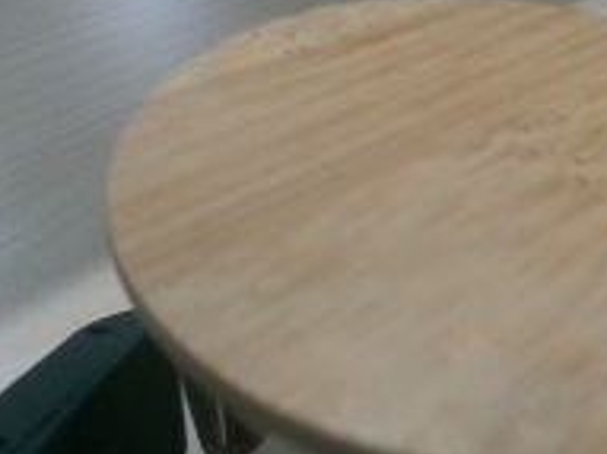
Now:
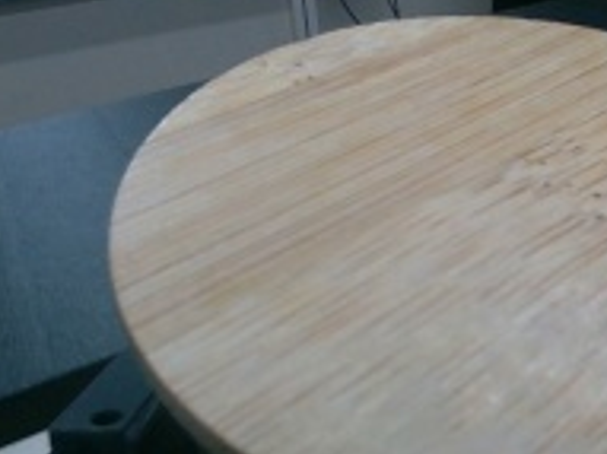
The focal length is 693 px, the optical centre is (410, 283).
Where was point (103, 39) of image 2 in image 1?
out of view
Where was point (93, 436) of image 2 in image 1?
on the gripper
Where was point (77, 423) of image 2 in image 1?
on the gripper
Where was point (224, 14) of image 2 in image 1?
out of view
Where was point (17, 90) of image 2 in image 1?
out of view
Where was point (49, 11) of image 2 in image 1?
out of view
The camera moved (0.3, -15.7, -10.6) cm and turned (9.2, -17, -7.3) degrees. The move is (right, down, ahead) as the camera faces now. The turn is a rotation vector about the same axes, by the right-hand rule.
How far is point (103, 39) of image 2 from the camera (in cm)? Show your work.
Same point in image 1: out of view, so can't triangulate
Depth ≈ 148.6 cm
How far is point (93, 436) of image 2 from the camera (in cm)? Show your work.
Same point in image 1: it moves with the camera, so can't triangulate
Depth ≈ 7.0 cm
